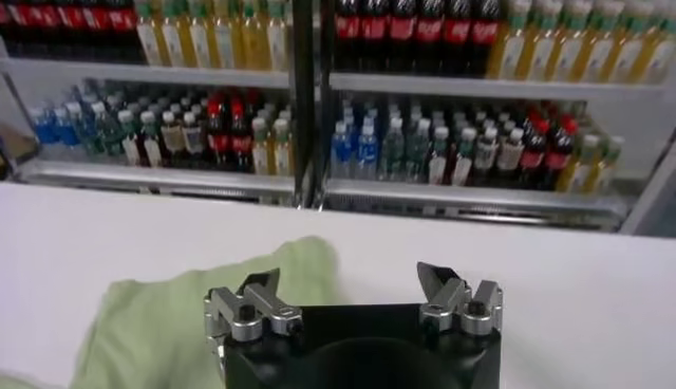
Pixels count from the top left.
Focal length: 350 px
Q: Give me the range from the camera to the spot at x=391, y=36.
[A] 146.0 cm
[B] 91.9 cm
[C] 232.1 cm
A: B
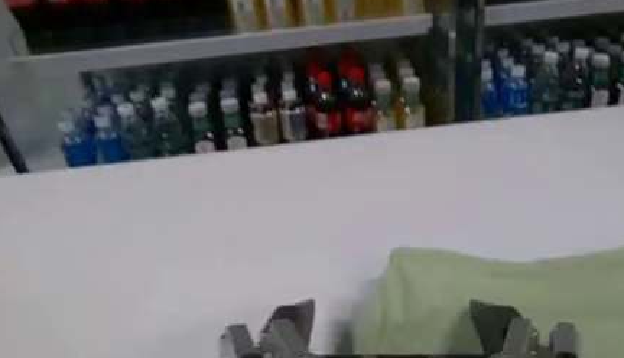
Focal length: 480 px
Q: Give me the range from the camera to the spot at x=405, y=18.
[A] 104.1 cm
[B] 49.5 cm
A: A
